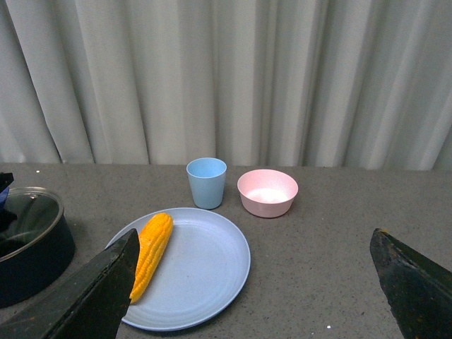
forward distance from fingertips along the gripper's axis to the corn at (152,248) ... 22.5 centimetres
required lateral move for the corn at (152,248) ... left
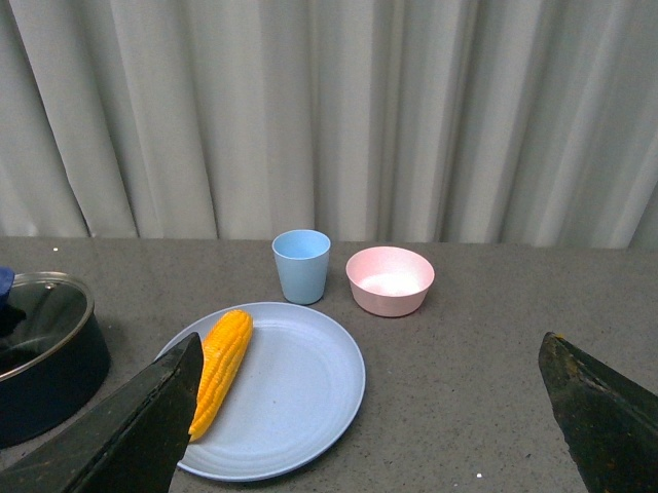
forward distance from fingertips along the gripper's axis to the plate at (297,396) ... 21.5 centimetres
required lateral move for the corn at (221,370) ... left
